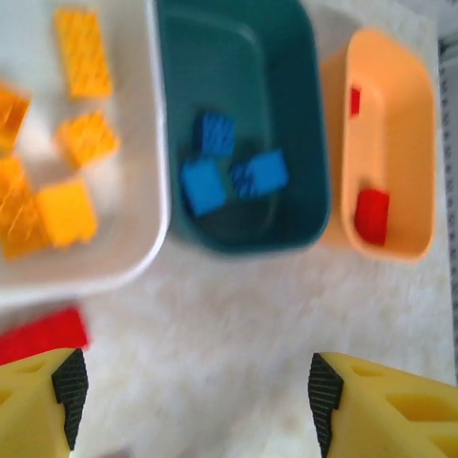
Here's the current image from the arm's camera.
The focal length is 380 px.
Q: To extend this photo's scene beyond the gripper, continuing away from the orange-yellow brick seen at x=83, y=52, should I add canvas on the left or right edge?
[A] right [B] left
A: [A]
Q: If a robot told to pick up whichever of the small red lego seen at x=60, y=329 or the blue lego seen at x=202, y=181 is on the right grabbed the wrong one, which did it grab?
[A] the small red lego [B] the blue lego
A: [A]
Q: If your gaze crosses the photo side to side and lands on the small red lego seen at x=60, y=329 earlier than the blue lego seen at x=202, y=181, which edge is it heading toward, left or right?
[A] left [B] right
A: [B]
Q: With pixel x increasing to the right, is the orange-yellow brick seen at x=83, y=52's x-coordinate minus the image centre's x negative or positive?
[A] negative [B] positive
A: [A]
